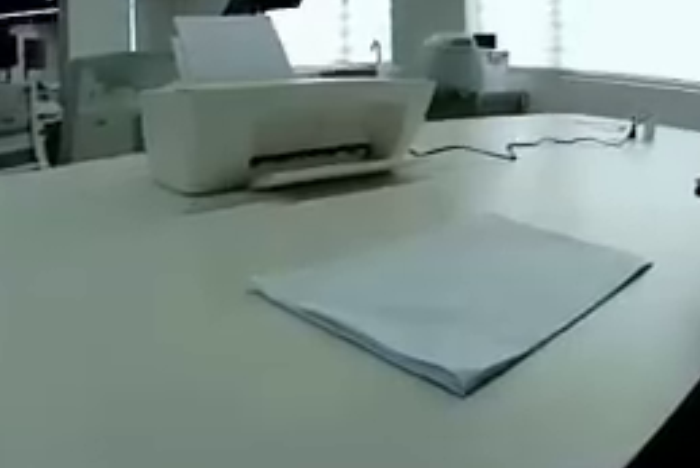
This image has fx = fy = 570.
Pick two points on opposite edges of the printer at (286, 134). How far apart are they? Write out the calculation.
True size ≈ 43.1 cm
Opposite edges: (145, 139), (415, 130)
Apparent size = sqrt((415 - 145)^2 + (139 - 130)^2) = 270 px
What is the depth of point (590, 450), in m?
0.24
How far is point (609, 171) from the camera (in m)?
0.93
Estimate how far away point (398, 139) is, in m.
0.93
